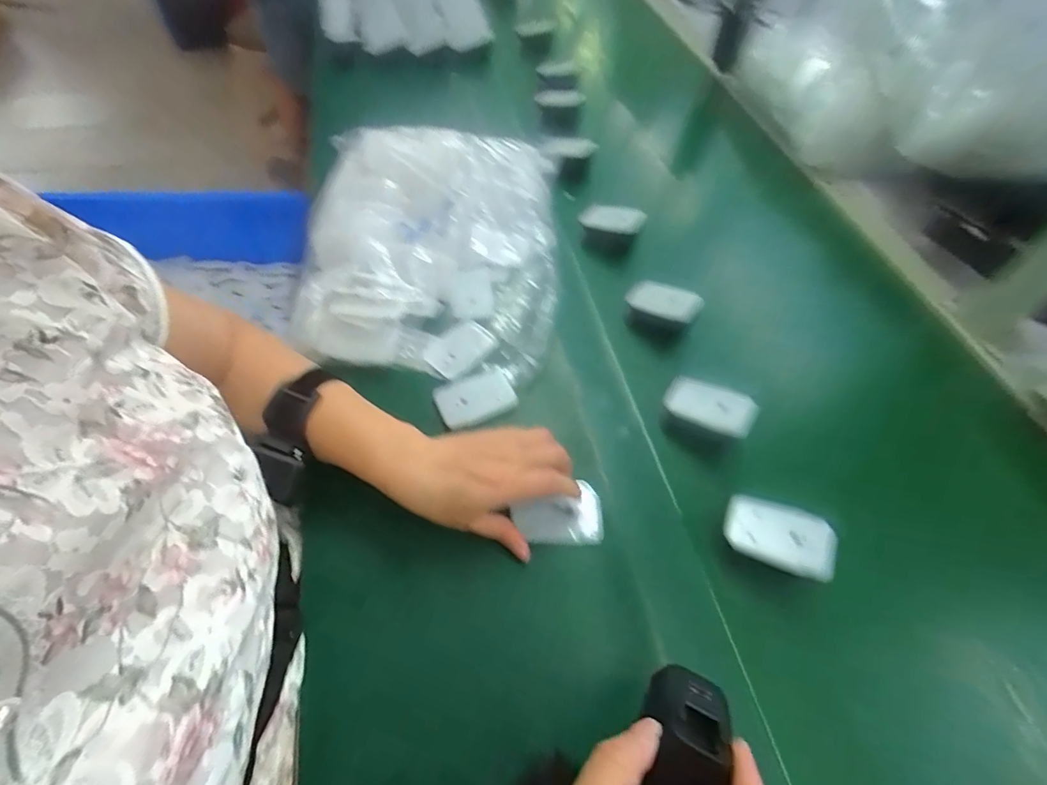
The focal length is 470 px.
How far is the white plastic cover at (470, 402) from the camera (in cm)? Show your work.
Opposite edges: (438, 413), (512, 386)
Physical size ≈ 7.4 cm
Size in pixels = √((512 − 438)² + (413 − 386)²) = 79 px
Depth = focal length × physical size / size in pixels = 470 × 7.4 / 79 = 44.0 cm
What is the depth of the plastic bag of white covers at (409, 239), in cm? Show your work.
Opposite edges: (299, 284), (558, 284)
Physical size ≈ 27.8 cm
Size in pixels = 558 − 299 = 259 px
Depth = focal length × physical size / size in pixels = 470 × 27.8 / 259 = 50.4 cm
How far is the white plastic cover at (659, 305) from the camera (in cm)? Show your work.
Opposite edges: (629, 291), (699, 311)
Physical size ≈ 7.6 cm
Size in pixels = √((699 − 629)² + (311 − 291)²) = 73 px
Depth = focal length × physical size / size in pixels = 470 × 7.6 / 73 = 48.9 cm
